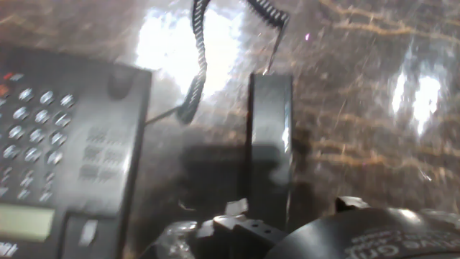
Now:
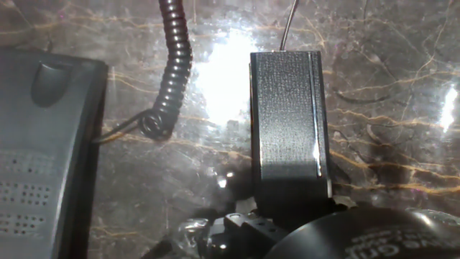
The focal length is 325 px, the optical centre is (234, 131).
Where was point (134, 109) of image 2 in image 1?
[168, 102]
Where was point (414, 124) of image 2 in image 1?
[345, 120]
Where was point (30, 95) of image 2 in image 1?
[107, 92]
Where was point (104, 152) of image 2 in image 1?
[148, 129]
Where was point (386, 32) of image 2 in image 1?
[332, 59]
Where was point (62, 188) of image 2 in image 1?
[130, 151]
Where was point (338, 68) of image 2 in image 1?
[301, 82]
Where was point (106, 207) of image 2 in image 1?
[148, 165]
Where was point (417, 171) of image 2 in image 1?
[346, 148]
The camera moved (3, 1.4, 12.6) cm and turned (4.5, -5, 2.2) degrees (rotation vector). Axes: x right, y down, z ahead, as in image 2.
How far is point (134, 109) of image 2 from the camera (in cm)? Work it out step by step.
In image 1: (168, 102)
Lens distortion: small
Corrected for the turn = (168, 102) rotated by (-4.5, 5, -2.2) degrees = (197, 130)
Disparity in x = 197 - 134 = 63 px
Pixels from centre = 197 - 234 = -37 px
Depth = (focal length * move right - pixels from centre * move ahead) / disparity = (325 * 3 - (-37) * 12.6) / 63 = (975 - (-466.2)) / 63 = 1441.2 / 63 = 22.9 cm
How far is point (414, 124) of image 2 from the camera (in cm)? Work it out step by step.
In image 1: (345, 120)
Lens distortion: small
Corrected for the turn = (345, 120) rotated by (-4.5, 5, -2.2) degrees = (378, 141)
Disparity in x = 378 - 414 = -36 px
Pixels from centre = 378 - 234 = 144 px
Depth = (focal length * move right - pixels from centre * move ahead) / disparity = (325 * 3 - 144 * 12.6) / (-36) = (975 - 1814.4) / (-36) = -839.4 / (-36) = 23.3 cm
